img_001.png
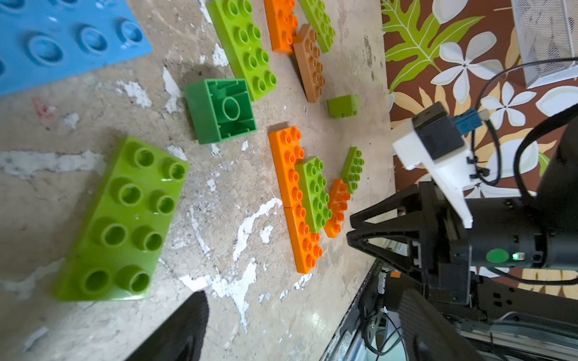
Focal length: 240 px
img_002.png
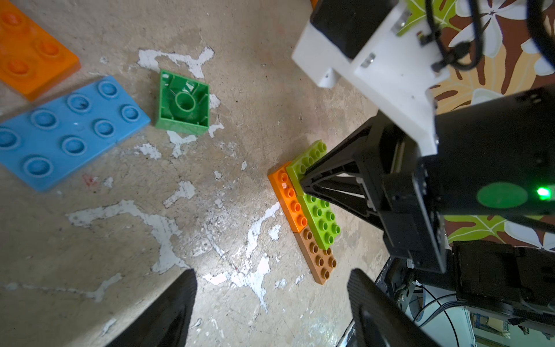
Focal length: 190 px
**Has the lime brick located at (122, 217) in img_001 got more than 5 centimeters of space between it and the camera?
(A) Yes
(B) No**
A

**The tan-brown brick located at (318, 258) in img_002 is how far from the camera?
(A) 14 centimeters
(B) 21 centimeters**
B

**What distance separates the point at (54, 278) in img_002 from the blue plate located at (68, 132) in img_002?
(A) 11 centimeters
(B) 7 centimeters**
B

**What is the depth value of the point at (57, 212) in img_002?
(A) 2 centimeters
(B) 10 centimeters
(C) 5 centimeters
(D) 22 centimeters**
B

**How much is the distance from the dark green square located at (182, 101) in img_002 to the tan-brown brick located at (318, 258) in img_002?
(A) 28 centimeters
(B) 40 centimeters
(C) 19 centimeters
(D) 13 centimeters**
C

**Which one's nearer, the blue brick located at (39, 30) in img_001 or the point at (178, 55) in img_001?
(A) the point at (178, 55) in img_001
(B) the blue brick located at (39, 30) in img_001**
B

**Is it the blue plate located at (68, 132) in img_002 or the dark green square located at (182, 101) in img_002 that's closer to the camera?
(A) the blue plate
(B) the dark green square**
A

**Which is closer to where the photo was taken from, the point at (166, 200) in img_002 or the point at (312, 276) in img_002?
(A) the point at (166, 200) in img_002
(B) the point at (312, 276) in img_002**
A

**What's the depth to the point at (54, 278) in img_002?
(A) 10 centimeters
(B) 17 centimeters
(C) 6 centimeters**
A

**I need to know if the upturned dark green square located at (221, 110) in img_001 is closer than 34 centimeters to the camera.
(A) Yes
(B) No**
A

